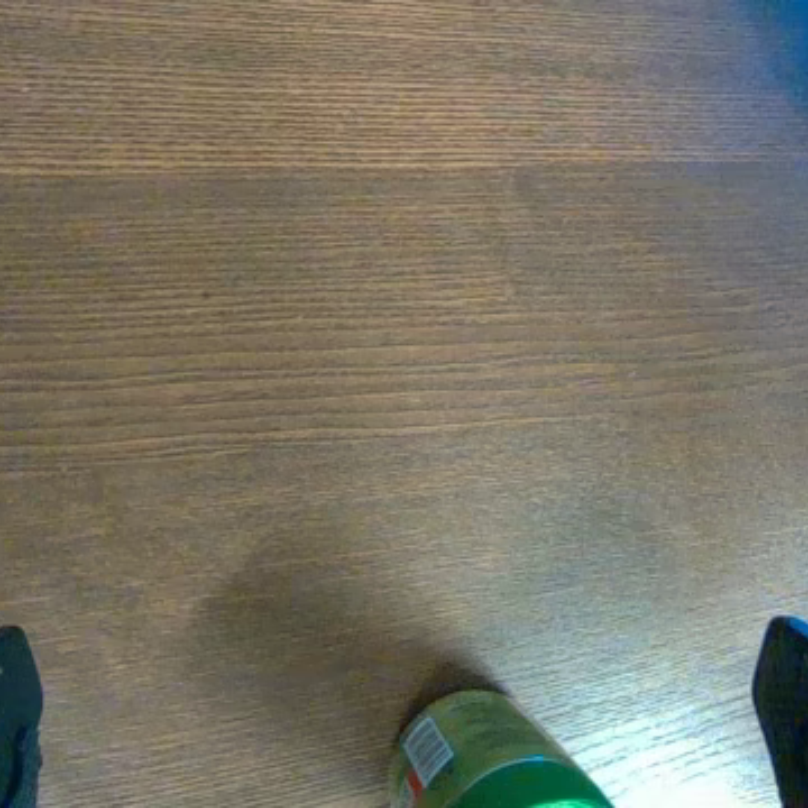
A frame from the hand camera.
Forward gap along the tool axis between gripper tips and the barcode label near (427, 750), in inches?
The barcode label near (427, 750) is 4.4 in ahead.
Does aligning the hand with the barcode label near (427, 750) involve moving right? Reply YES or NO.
YES
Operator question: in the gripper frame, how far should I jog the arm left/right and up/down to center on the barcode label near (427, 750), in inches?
Shift 0.4 in right and 6.2 in down.
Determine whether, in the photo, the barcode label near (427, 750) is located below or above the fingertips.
In the photo, the barcode label near (427, 750) is below the fingertips.
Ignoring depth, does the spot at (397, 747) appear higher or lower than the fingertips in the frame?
The spot at (397, 747) is lower in the frame.
